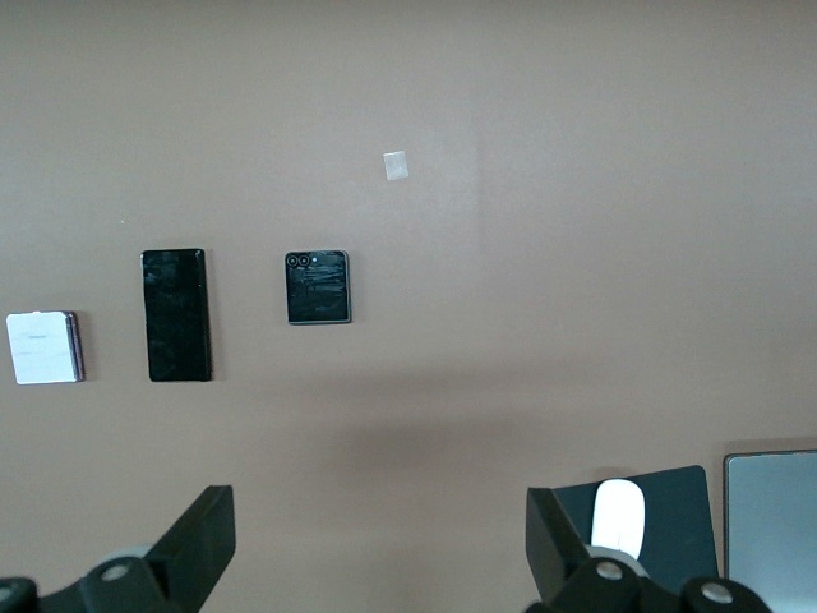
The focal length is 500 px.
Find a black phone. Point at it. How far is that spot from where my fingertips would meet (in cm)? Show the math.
Where the fingertips would meet: pixel (381, 499), depth ≈ 16.4 cm
Black phone: pixel (174, 275), depth ≈ 57.6 cm
Ahead = object depth - fingertip depth = 57.6 - 16.4 = 41.2 cm
Right of the fingertips ≈ -26.8 cm
Down from the fingertips ≈ -10.5 cm
Straight-line distance = √(ahead² + right² + down²) = √(41.2² + (-26.8)² + (-10.5)²) = 50.3 cm
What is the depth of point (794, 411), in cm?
57.6
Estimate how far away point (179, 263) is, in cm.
57.4
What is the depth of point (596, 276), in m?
0.56
